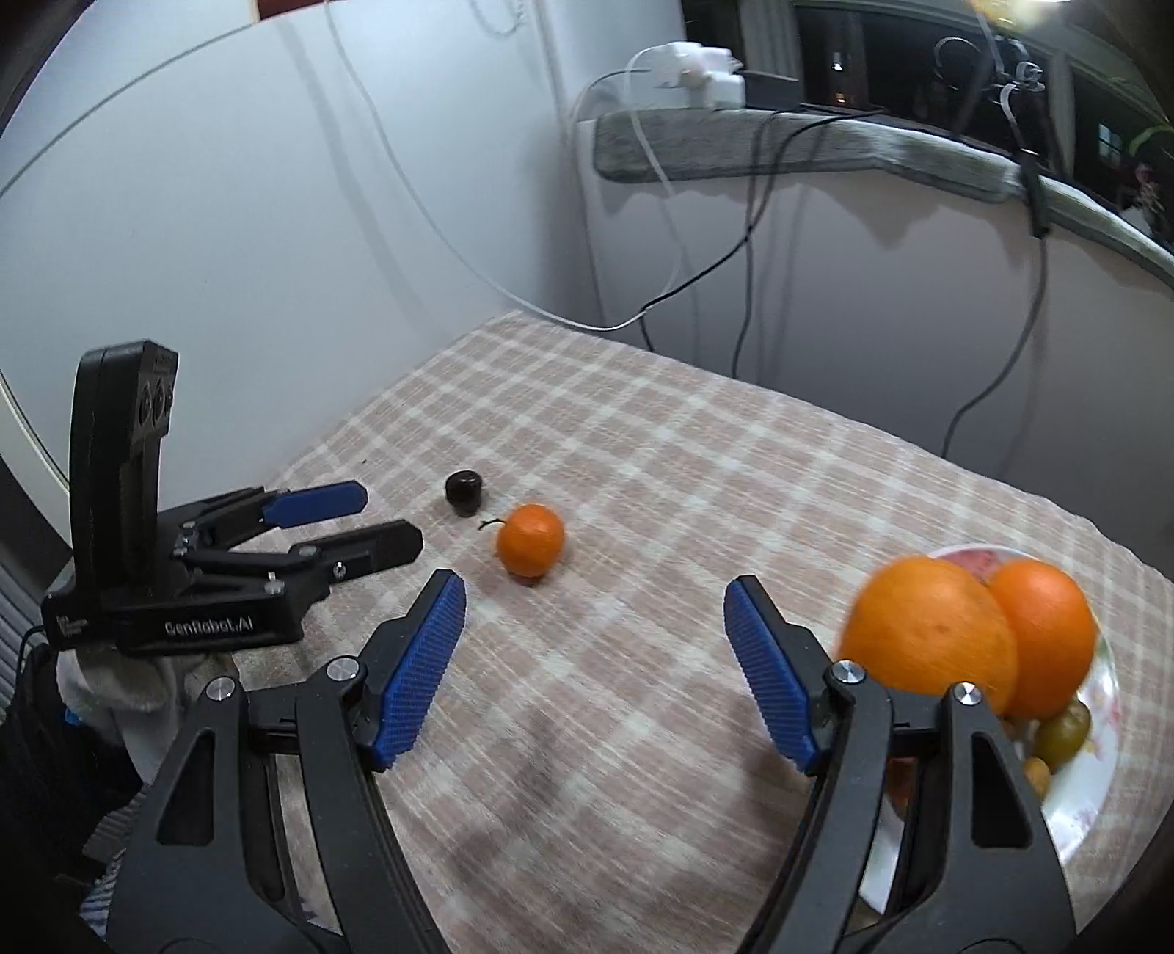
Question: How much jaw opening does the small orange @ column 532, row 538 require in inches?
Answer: 1.3 inches

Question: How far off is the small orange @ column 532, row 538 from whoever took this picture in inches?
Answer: 8.5 inches

